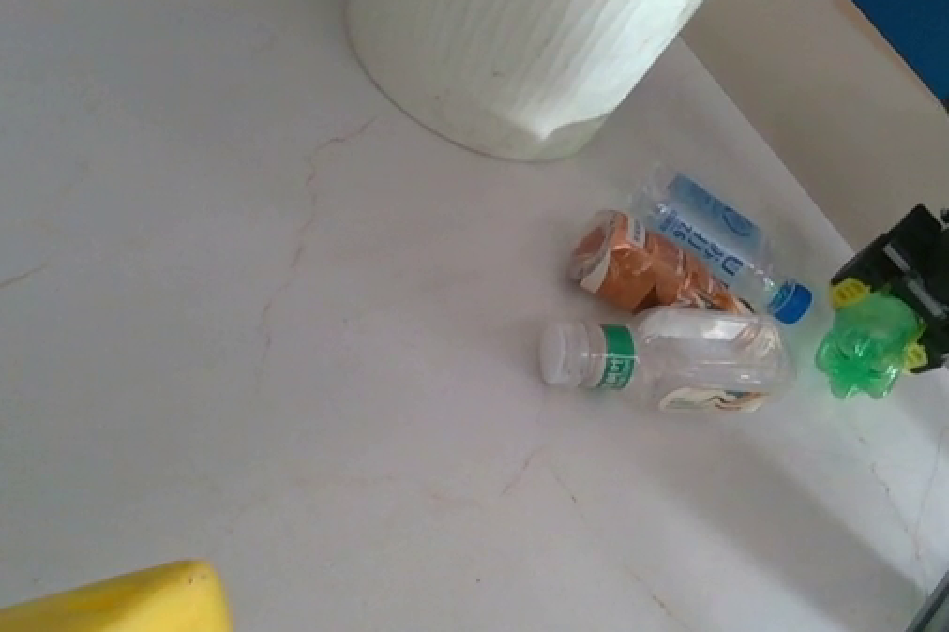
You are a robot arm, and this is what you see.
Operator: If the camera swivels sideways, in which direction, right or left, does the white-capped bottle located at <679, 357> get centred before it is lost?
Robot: right
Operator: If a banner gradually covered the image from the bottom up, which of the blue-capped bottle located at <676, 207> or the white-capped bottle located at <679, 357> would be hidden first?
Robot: the white-capped bottle
